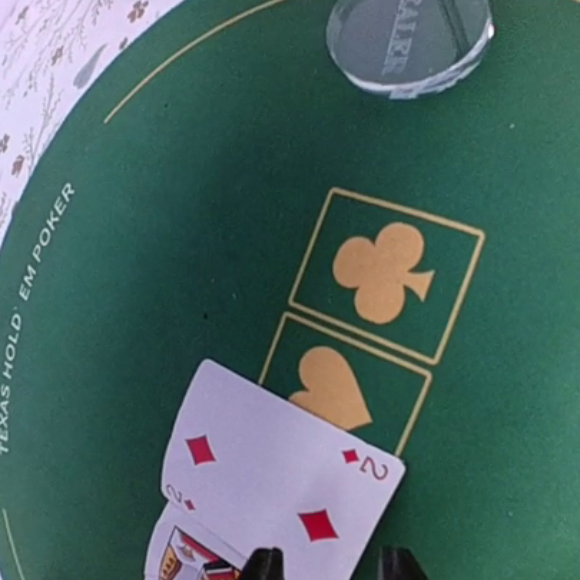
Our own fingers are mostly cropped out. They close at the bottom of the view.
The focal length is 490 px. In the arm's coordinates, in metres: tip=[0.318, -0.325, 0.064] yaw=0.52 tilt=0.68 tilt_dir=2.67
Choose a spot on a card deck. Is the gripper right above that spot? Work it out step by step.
Card deck: at (265, 473)
Where the gripper would land: (403, 505)
Gap right in the picture ≈ -0.047 m
Gap up in the picture ≈ 0.008 m
Picture right, in the arm's axes = (cos(yaw), sin(yaw)) = (cos(0.52), sin(0.52)) = (0.868, 0.497)
Picture up, in the arm's axes = (-sin(yaw), cos(yaw)) = (-0.497, 0.868)
Move = gap right * picture right + gap up * picture up = -0.047 * (0.868, 0.497) + 0.008 * (-0.497, 0.868) = (-0.045, -0.016) m
New position = tip + move = (0.318, -0.325) + (-0.045, -0.016) = (0.273, -0.341) m
Length of the move = sqrt((-0.045)^2 + (-0.016)^2) = 0.048 m
Lined up (within 0.02 m)? 0.048 >= 0.02, so no
